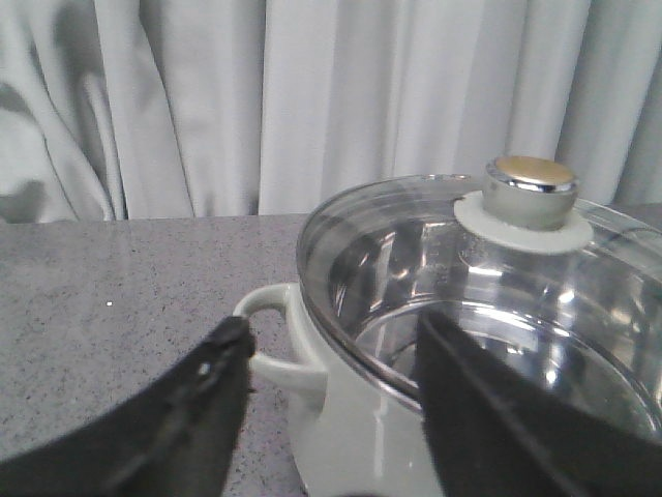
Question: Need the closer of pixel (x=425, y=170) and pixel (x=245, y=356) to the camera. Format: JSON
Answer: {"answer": "pixel (x=245, y=356)"}

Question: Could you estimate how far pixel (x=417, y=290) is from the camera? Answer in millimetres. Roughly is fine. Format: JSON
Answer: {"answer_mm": 375}

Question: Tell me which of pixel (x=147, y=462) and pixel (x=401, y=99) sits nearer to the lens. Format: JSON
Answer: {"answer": "pixel (x=147, y=462)"}

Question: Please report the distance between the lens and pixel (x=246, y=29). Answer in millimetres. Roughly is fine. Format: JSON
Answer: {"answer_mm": 555}

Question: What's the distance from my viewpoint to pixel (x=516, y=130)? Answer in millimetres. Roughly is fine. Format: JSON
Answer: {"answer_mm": 674}

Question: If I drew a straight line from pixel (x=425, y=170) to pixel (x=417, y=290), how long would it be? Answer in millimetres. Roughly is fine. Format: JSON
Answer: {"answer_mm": 317}

